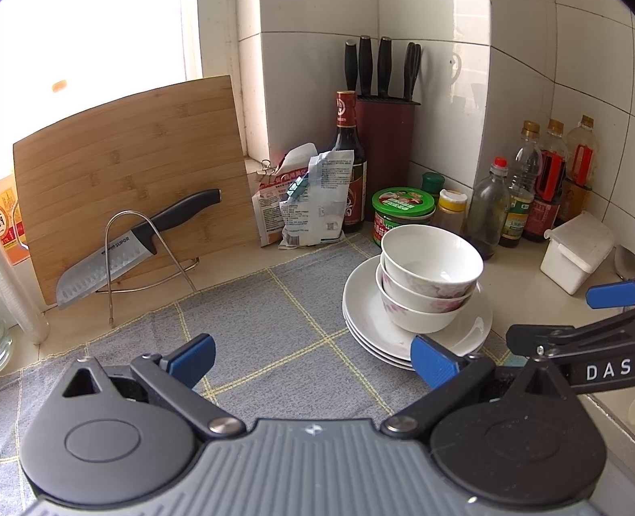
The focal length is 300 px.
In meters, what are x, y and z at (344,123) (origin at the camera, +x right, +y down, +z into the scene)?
(0.042, -0.209, 0.434)

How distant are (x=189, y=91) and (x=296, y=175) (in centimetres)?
22.5

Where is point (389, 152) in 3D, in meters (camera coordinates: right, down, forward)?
(0.125, -0.185, 0.494)

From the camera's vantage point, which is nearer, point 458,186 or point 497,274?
point 497,274

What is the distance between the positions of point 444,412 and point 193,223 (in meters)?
0.39

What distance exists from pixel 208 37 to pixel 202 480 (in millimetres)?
596

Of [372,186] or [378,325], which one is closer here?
[378,325]

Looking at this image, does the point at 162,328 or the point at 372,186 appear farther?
the point at 372,186

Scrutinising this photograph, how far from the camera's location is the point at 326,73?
46.8cm

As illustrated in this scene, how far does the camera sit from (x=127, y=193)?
337mm

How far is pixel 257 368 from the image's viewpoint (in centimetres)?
31.0

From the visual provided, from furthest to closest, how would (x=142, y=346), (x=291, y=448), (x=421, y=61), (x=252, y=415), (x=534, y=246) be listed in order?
(x=534, y=246)
(x=421, y=61)
(x=142, y=346)
(x=252, y=415)
(x=291, y=448)

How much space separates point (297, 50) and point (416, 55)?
0.20 m

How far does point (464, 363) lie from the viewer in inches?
3.68

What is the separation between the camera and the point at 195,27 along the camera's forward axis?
38.6 cm

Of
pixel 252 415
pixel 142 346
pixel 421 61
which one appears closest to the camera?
pixel 252 415

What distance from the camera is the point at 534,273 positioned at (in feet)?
1.42

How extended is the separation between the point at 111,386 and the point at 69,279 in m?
0.38

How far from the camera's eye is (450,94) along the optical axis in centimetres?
41.6

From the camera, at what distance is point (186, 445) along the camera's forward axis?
0.05 m

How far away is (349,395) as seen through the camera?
0.28m

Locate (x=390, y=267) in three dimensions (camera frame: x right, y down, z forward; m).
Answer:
(0.070, 0.008, 0.281)

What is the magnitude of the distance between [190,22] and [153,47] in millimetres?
88
